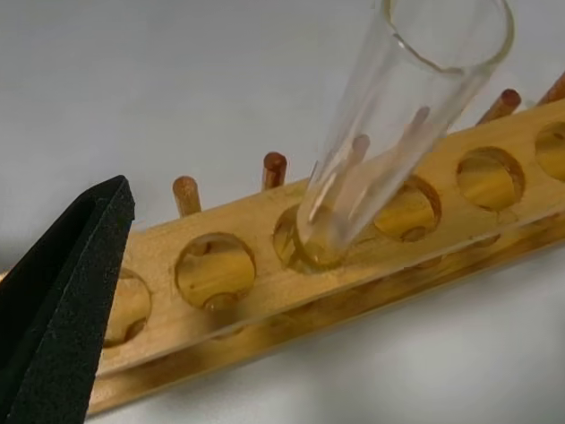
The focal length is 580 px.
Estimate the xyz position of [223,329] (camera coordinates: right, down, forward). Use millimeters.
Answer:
(-16, 31, 156)

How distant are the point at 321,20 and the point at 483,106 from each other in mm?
94

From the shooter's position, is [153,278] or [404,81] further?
[153,278]

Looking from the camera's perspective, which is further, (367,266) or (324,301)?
(324,301)

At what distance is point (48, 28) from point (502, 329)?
0.851 feet

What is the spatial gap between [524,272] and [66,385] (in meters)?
0.220

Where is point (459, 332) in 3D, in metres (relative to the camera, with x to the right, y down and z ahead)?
(0.077, 0.052, 0.246)

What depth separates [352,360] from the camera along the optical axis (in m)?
0.239

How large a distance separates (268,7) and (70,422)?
10.03 inches

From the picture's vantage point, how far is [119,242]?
0.117 m

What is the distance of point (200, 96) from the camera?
28.2 centimetres

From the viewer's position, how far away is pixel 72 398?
0.092 meters

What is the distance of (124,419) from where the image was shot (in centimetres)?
22.8

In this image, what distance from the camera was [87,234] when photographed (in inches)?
3.96

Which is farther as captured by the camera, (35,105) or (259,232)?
(35,105)

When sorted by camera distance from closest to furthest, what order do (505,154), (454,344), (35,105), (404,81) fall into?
(404,81) → (505,154) → (454,344) → (35,105)

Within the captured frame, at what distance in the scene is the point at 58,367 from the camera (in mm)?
87

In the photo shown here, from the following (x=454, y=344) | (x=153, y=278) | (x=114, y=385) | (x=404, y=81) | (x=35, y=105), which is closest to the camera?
(x=404, y=81)

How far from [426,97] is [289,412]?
0.177 metres

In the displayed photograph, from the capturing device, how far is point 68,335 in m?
0.090

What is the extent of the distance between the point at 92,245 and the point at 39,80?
21.0 cm

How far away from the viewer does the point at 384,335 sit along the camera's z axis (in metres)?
0.244

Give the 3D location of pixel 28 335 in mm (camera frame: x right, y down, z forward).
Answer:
(-35, 17, 82)
